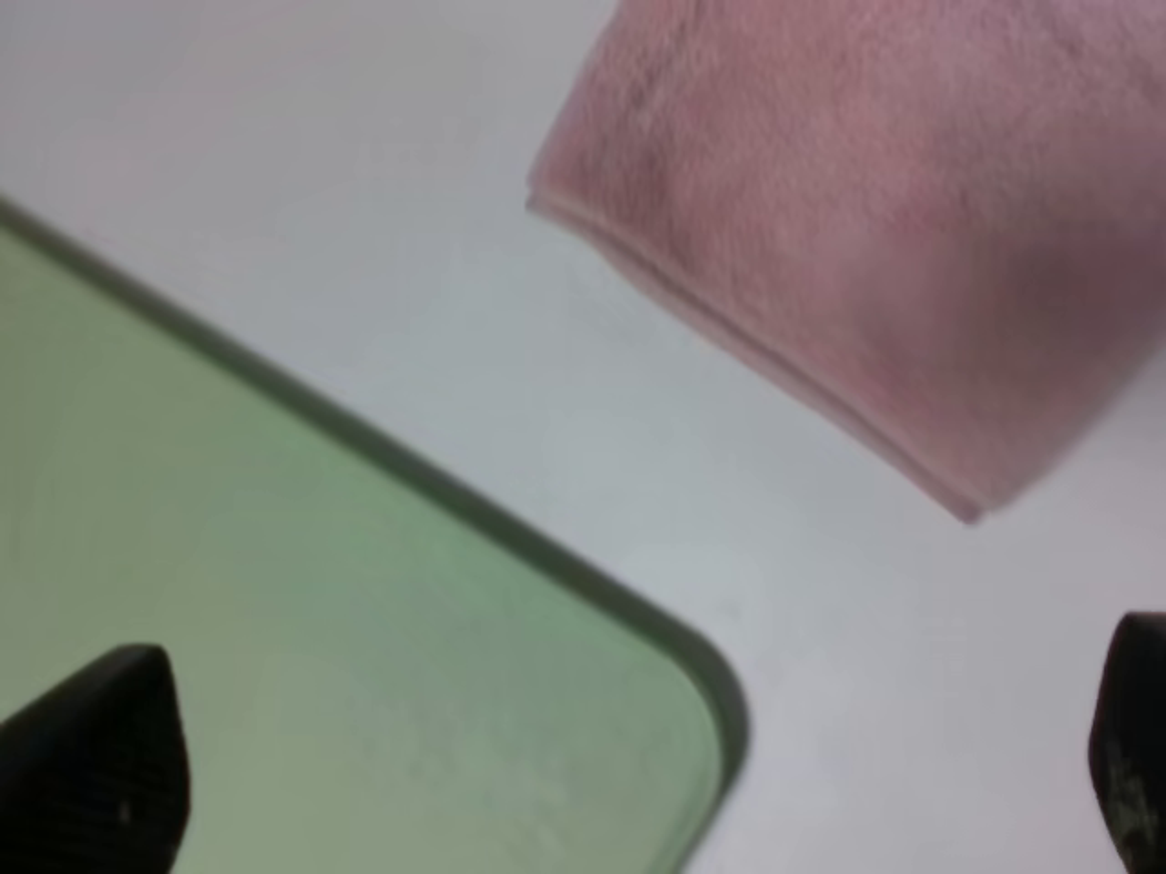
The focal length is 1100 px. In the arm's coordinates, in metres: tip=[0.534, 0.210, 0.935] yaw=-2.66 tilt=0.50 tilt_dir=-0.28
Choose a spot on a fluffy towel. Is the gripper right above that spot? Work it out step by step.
Fluffy towel: pixel (900, 199)
Going straight down, the gripper lands at: (864, 510)
Offset right in the image ≈ 0.010 m
Offset up in the image ≈ 0.080 m
Image right, in the arm's axes = (cos(yaw), sin(yaw)) = (cos(-2.66), sin(-2.66)) = (-0.886, -0.463)
Image up, in the arm's axes = (-sin(yaw), cos(yaw)) = (0.463, -0.886)
Move = offset right × image right + offset up × image up = 0.010 × (-0.886, -0.463) + 0.080 × (0.463, -0.886) = (0.028, -0.076) m
Target = tip + move = (0.534, 0.210) + (0.028, -0.076) = (0.562, 0.134) m
Length of the move = √(0.028² + (-0.076)²) = 0.081 m
Lined up (within 0.02 m)? 0.081 ≥ 0.02, so no
